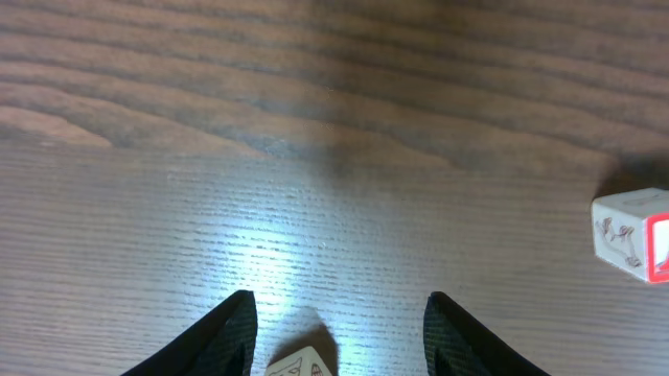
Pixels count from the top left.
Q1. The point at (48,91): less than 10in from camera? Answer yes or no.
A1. Yes

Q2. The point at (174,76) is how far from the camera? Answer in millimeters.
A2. ~154mm

